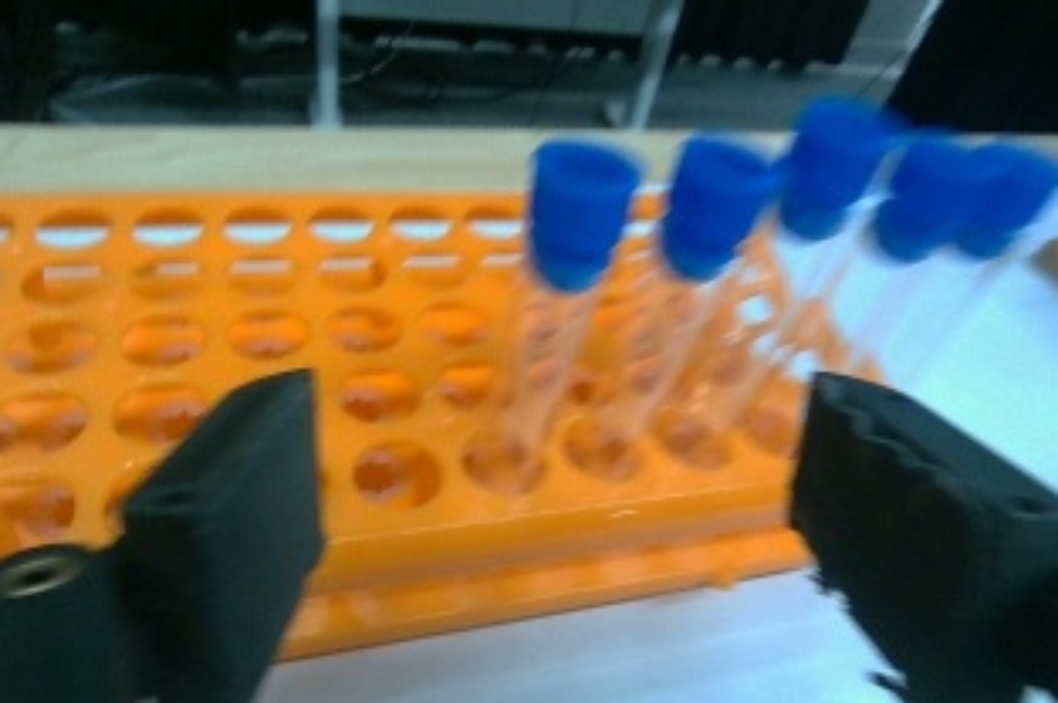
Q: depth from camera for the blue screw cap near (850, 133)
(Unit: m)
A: Roughly 0.115m.
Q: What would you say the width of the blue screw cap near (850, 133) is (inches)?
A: Roughly 0.5in.
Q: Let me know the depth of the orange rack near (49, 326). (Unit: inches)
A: Roughly 6.4in.
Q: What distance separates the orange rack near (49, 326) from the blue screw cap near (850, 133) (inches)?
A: Roughly 6.5in.
